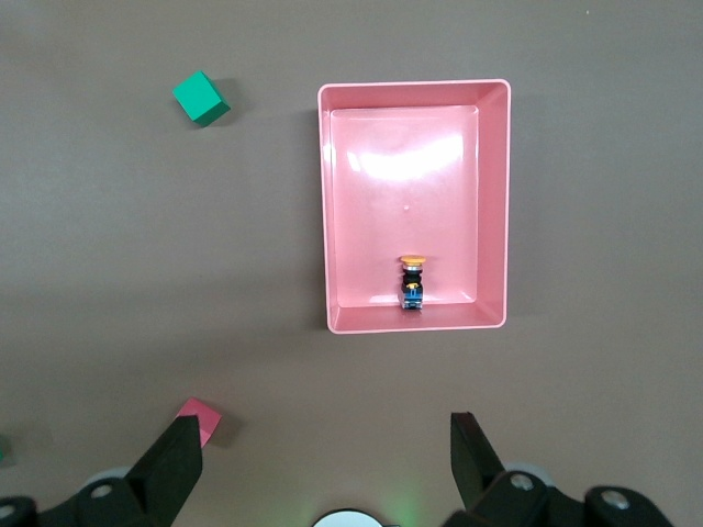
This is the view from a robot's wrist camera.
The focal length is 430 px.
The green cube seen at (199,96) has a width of 0.052 m.
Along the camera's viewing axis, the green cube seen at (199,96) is 0.569 m out.
